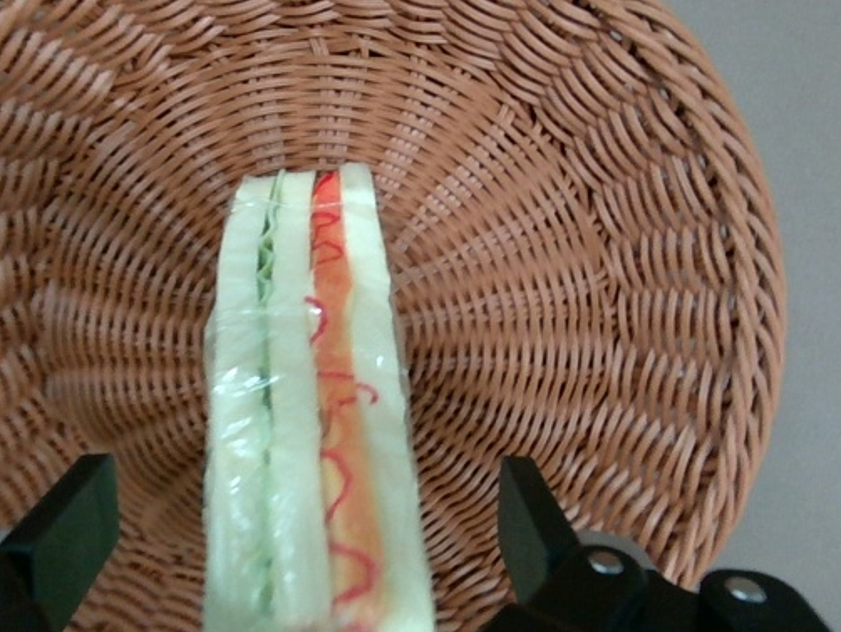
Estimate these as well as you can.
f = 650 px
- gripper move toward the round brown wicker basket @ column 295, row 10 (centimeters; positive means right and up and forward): [-1.0, +12.5, +7.7]
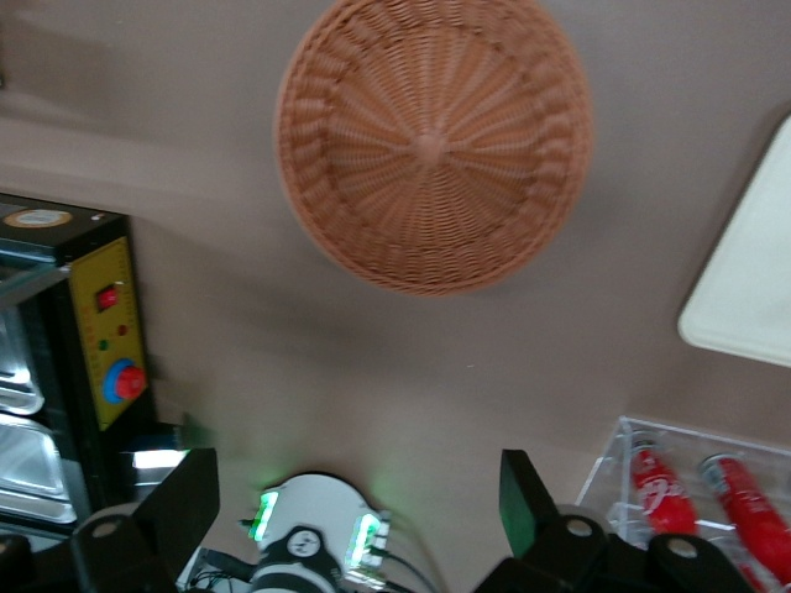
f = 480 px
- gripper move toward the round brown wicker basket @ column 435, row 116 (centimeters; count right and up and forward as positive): [+5.1, +18.3, +34.6]
